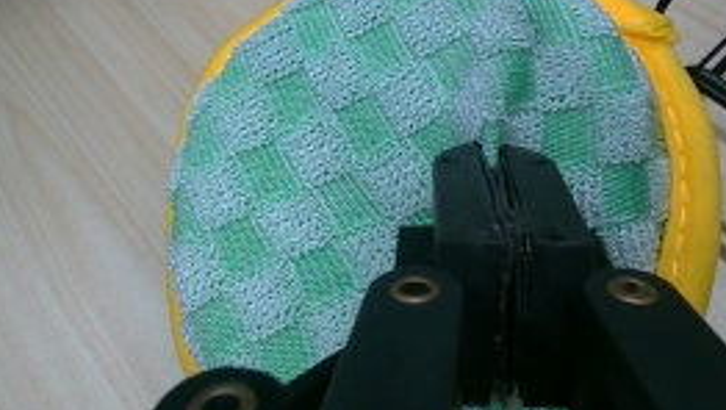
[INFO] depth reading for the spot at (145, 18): 10.8 inches
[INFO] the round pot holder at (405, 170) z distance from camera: 4.4 inches
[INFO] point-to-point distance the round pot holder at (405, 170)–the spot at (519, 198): 1.2 inches
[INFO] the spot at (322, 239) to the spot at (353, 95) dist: 1.2 inches
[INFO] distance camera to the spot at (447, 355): 2.4 inches
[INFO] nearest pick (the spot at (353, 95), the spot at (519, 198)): the spot at (519, 198)
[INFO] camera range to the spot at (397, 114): 4.6 inches
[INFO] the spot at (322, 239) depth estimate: 4.5 inches
